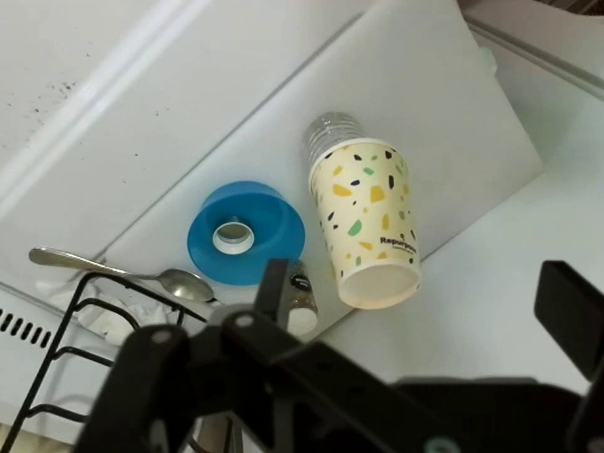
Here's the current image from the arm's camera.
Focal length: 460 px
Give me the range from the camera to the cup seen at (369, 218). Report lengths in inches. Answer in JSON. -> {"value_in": 12.9}
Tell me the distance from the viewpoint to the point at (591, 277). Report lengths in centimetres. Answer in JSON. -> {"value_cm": 46.4}
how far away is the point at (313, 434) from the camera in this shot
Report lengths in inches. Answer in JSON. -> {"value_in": 4.0}
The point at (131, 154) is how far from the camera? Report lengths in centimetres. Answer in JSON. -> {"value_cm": 47.0}
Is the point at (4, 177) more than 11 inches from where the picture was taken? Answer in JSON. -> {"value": true}
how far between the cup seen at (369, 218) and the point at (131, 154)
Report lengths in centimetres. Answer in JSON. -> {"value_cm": 26.8}
